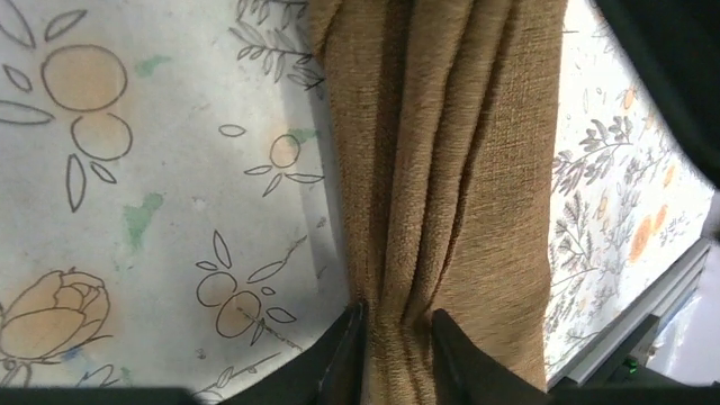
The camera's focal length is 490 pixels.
In this image, how far are the gripper's fingertips from the fabric located at (x=439, y=47)? Tell me briefly.
=> I'd put it at 76 millimeters.
